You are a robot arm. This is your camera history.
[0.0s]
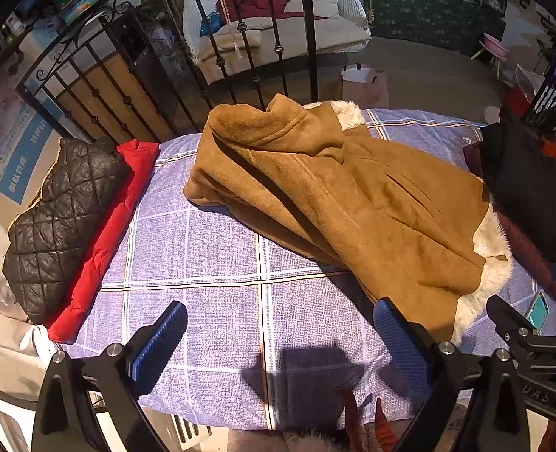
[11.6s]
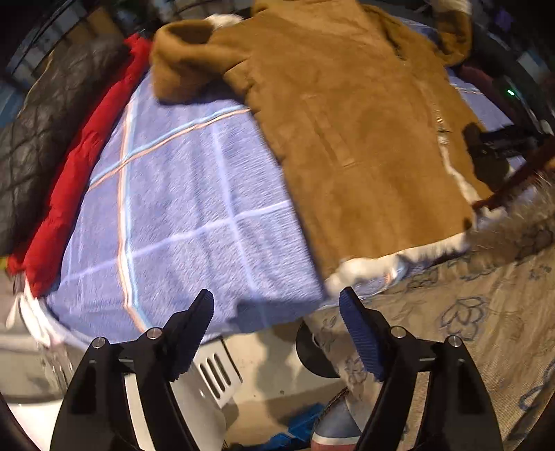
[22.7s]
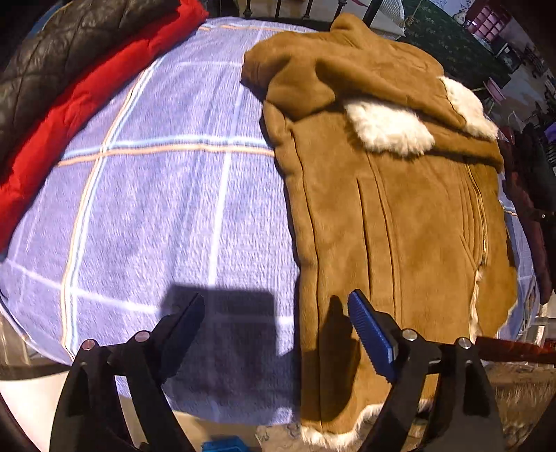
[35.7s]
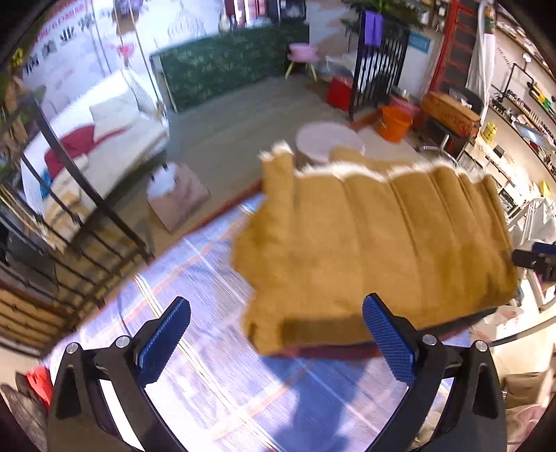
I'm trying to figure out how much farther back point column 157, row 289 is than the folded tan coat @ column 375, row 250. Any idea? 17.5 cm.
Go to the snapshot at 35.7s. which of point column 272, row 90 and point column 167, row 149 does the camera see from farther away Point column 272, row 90.
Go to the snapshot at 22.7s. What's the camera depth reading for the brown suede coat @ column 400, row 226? 16.7 cm.
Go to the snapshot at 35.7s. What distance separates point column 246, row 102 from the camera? 168.4 cm.
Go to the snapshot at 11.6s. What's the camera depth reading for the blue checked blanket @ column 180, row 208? 22.4 cm.
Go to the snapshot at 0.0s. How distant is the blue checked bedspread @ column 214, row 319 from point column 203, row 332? 3.2 cm.
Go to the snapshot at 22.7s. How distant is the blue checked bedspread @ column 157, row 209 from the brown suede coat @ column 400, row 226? 21.6 cm.
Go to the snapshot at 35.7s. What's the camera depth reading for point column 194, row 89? 156.8 cm.
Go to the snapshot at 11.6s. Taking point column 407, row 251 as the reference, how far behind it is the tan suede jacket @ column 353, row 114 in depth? 3.8 cm.
